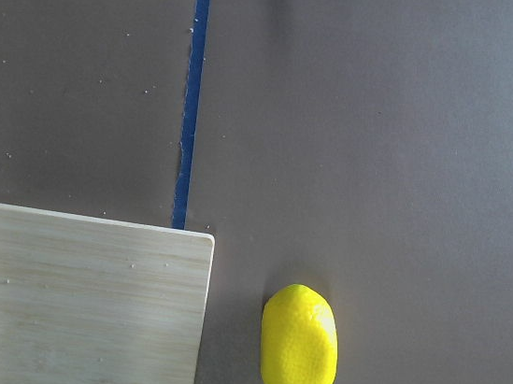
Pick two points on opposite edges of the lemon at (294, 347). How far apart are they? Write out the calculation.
Physical span ~ 5.3 cm
Endpoints: (261, 347), (336, 347)
Span in the image = 336 - 261 = 75 px
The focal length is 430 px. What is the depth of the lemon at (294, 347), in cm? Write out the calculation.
Depth = focal length * physical span / span in the image = 430 * 5.3 / 75 = 30.4 cm
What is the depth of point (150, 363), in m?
0.32
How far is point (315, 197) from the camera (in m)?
0.33
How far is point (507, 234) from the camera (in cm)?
33.8
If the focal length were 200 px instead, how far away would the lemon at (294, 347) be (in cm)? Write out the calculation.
Depth = focal length * physical span / span in the image = 200 * 5.3 / 75 = 14.1 cm
